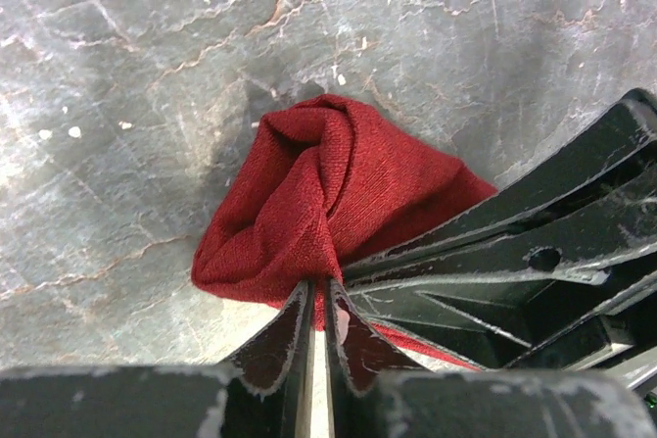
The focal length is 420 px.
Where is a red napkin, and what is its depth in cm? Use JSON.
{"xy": [344, 188], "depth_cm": 14.1}
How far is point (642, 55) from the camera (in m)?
0.24
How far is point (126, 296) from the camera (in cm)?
14.3
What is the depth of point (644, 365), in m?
0.14
